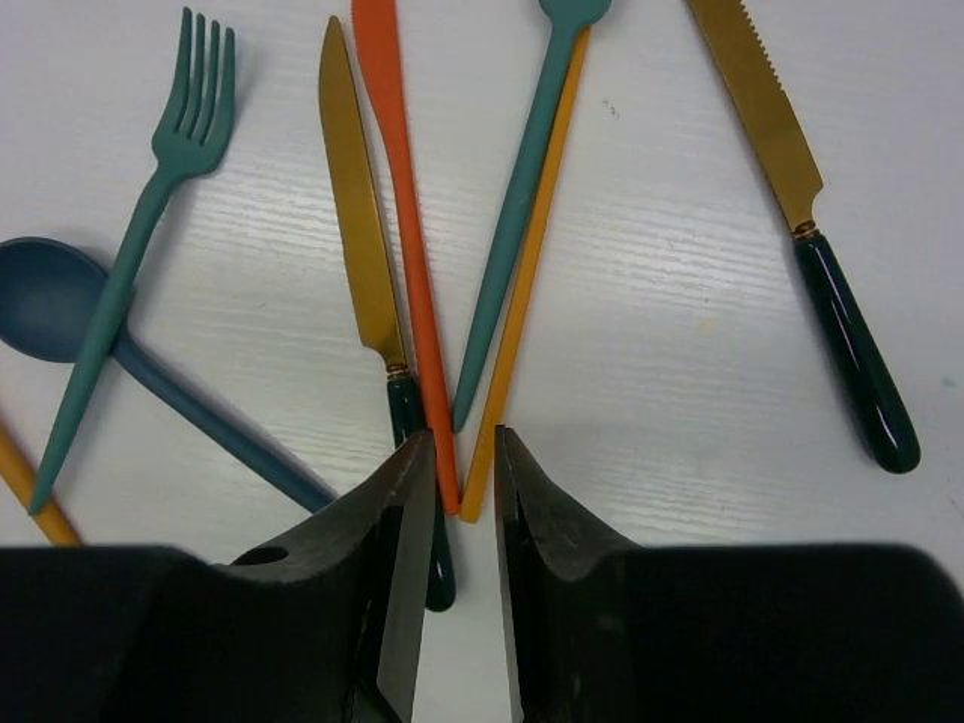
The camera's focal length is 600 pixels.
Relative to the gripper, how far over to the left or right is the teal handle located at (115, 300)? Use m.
0.117 m to the left.
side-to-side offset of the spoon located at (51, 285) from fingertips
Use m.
0.135 m to the left.
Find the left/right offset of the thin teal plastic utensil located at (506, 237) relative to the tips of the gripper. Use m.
0.013 m to the right.
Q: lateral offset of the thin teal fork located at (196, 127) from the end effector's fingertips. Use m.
0.089 m to the left.
